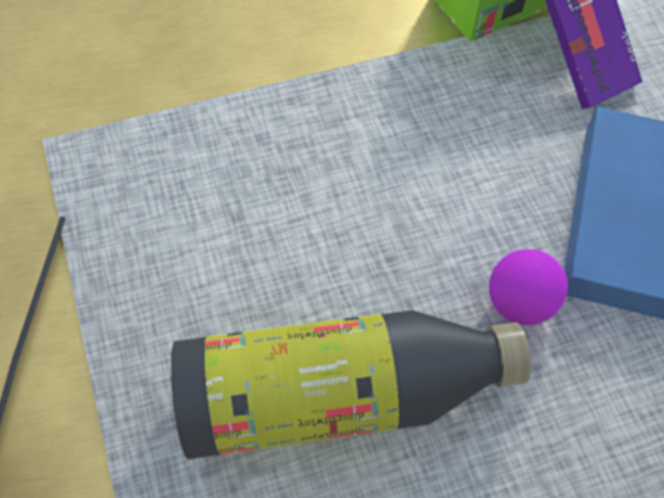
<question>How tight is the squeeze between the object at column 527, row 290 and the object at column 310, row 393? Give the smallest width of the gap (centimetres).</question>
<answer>0.9 cm.</answer>
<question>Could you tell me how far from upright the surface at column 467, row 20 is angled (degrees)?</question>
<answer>0 deg.</answer>
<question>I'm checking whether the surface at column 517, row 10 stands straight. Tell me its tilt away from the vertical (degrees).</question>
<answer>0 deg.</answer>
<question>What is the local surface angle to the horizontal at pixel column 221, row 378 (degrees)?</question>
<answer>5 deg.</answer>
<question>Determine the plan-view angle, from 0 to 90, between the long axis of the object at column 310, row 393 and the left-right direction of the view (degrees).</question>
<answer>8 deg.</answer>
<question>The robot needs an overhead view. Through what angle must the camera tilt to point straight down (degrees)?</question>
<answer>30 deg.</answer>
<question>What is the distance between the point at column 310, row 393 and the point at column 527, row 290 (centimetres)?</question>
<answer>12.1 cm.</answer>
